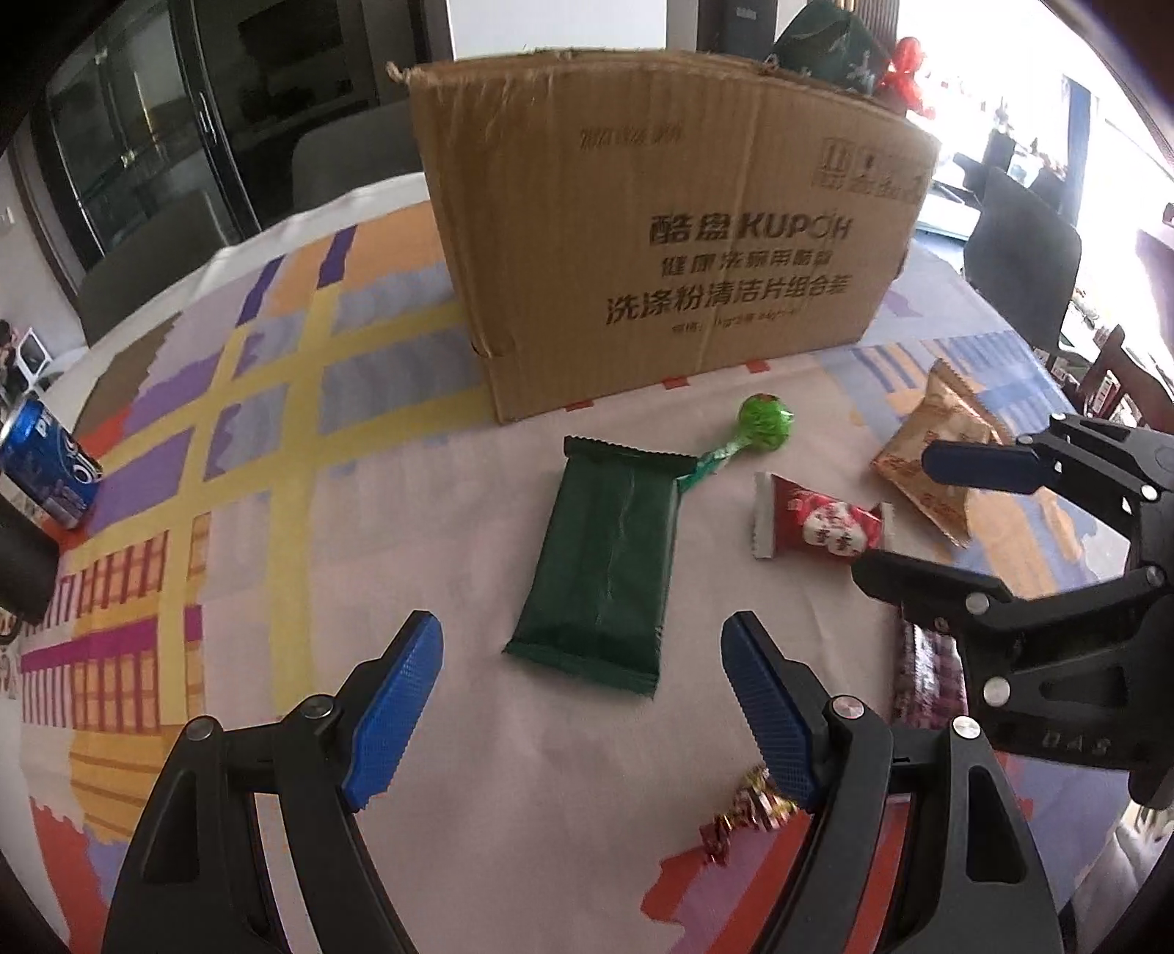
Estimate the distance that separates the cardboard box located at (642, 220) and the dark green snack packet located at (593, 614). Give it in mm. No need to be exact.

135 millimetres

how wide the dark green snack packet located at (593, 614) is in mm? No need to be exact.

46 millimetres

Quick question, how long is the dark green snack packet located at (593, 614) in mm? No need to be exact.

86 millimetres

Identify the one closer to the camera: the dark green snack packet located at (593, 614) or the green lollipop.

The dark green snack packet

